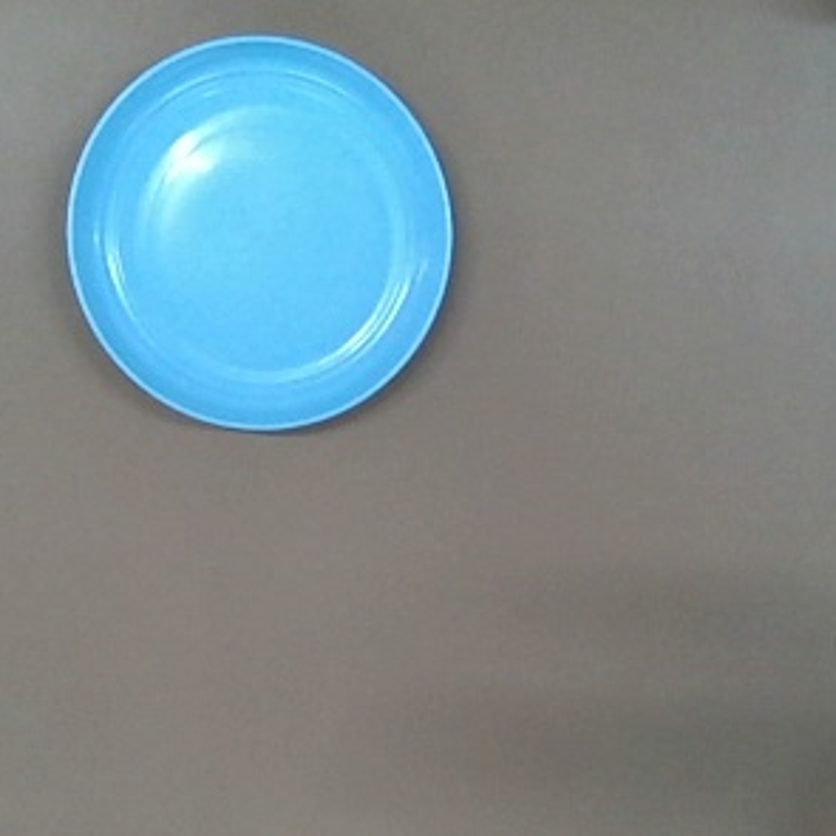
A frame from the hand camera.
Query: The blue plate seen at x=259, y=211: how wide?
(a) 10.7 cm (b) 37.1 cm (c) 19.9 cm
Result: c
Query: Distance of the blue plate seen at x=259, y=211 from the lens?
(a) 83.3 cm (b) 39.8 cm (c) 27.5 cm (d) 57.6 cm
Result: d
